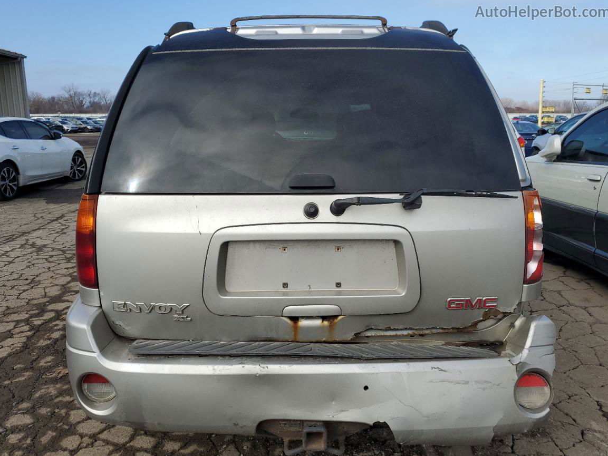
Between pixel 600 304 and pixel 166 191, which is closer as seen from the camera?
pixel 166 191

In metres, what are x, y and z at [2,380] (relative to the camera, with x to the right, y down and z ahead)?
(-1.82, 0.92, 3.15)

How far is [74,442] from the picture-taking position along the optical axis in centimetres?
254

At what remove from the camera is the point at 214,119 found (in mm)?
2040

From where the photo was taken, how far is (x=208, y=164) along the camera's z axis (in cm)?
197

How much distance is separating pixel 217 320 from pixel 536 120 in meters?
54.6

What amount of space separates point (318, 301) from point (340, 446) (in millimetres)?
649

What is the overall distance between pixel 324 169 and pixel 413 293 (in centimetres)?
58

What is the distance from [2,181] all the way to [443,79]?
32.1 feet

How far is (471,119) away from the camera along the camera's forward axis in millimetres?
2062

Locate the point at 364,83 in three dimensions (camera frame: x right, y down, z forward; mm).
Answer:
(251, -598, 2126)

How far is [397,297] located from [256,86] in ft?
3.34

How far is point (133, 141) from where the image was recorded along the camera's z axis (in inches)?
79.6

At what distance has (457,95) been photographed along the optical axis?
2108mm

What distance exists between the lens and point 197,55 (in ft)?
7.18

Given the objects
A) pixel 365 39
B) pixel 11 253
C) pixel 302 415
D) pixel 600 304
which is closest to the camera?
pixel 302 415

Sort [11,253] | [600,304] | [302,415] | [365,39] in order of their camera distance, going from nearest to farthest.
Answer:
[302,415]
[365,39]
[600,304]
[11,253]

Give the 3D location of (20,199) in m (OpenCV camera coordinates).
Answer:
(-5.50, -0.56, 10.07)

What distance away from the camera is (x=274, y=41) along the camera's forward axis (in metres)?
2.23

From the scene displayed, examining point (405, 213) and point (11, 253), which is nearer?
point (405, 213)

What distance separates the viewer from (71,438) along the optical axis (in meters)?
2.57

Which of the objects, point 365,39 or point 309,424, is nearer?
point 309,424

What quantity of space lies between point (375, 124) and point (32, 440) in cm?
223
